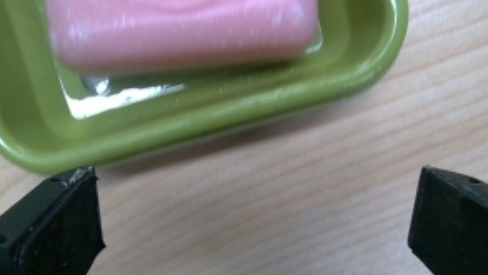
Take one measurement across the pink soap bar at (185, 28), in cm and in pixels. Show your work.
Actual size ≈ 7.3 cm
Opposite edges: (49, 28), (317, 28)
Size in the image = 317 − 49 = 268 px
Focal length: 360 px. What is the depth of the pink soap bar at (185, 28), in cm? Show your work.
Depth = focal length × actual size ÷ size in the image = 360 × 7.3 ÷ 268 = 9.8 cm
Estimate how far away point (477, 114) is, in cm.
13.7
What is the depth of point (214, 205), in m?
0.145
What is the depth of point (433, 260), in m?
0.077
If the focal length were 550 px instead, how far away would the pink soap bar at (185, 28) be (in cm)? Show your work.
Depth = focal length × actual size ÷ size in the image = 550 × 7.3 ÷ 268 = 15.0 cm
